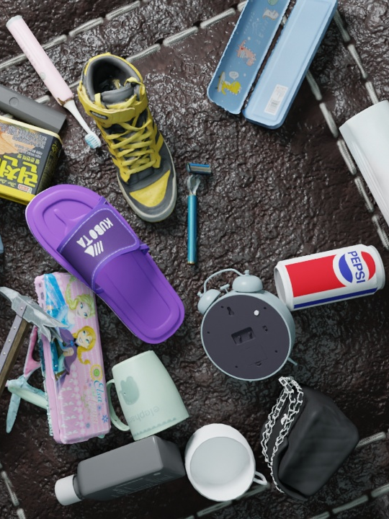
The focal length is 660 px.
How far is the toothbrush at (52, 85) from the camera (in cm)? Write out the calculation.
Edges: (11, 17), (98, 148)
Actual span across the line of sight ≈ 22.5 cm
Apparent span = √((98 - 11)² + (148 - 17)²) = 157 px
Depth = focal length × actual span / apparent span = 660 × 22.5 / 157 = 94.6 cm
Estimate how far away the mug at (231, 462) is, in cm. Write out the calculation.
Edges: (202, 426), (237, 498)
Actual span across the line of sight ≈ 11.0 cm
Apparent span = √((237 - 202)² + (498 - 426)²) = 80 px
Depth = focal length × actual span / apparent span = 660 × 11.0 / 80 = 90.8 cm
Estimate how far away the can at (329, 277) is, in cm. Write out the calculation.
Edges: (275, 287), (383, 265)
Actual span across the line of sight ≈ 15.1 cm
Apparent span = √((383 - 275)² + (287 - 265)²) = 110 px
Depth = focal length × actual span / apparent span = 660 × 15.1 / 110 = 90.6 cm
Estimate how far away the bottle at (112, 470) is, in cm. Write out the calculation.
Edges: (54, 493), (180, 452)
Actual span across the line of sight ≈ 18.0 cm
Apparent span = √((180 - 54)² + (493 - 452)²) = 133 px
Depth = focal length × actual span / apparent span = 660 × 18.0 / 133 = 89.3 cm
